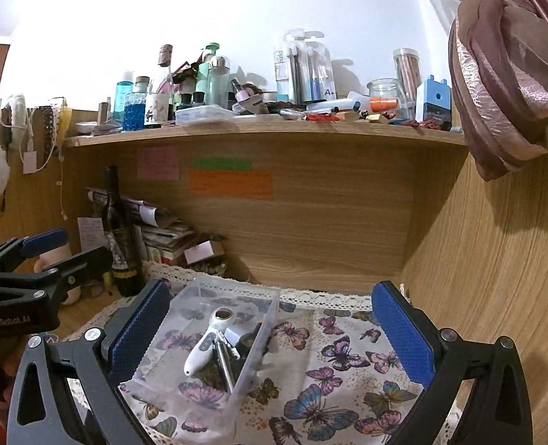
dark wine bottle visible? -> Yes.
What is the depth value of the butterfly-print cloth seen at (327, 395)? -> 0.265 metres.
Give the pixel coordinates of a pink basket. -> Not in frame.
